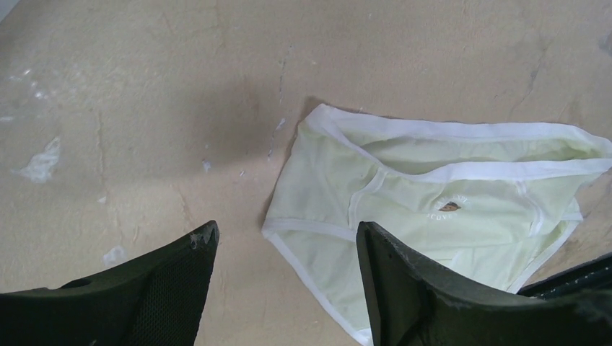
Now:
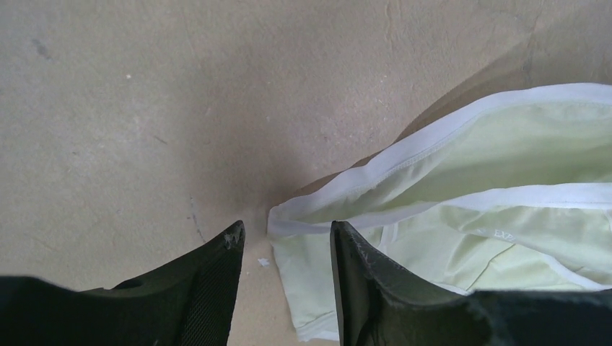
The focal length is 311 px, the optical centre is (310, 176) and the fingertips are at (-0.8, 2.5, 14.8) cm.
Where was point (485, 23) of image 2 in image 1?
[521, 27]
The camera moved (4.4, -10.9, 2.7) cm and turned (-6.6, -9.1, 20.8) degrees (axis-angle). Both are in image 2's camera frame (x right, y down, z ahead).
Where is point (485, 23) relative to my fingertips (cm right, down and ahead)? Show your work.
Same point in image 1: (521, 27)
Lens distortion: small
With the camera's turn undone = (521, 27) rotated by (6.6, 9.1, -20.8) degrees = (532, -134)
Parallax in y = -134 - 23 = -157 px
Pixels from centre = -134 - 176 = -310 px
Depth = (focal length × move down - pixels from centre × move ahead) / parallax = (311 × (-10.9) - (-310) × 2.7) / (-157) = (-3389.9 - (-837)) / (-157) = -2552.9 / (-157) = 16.3 cm
Right of the camera ≈ 9.3 cm
Down from the camera ≈ -8.2 cm
Offset = (right, down, depth) - fingertips = (9.3, -8.2, 16.3) - (-0.8, 2.5, 14.8) = (10.1, -10.7, 1.5) cm
If I closed now, would that point be between the fingertips? no
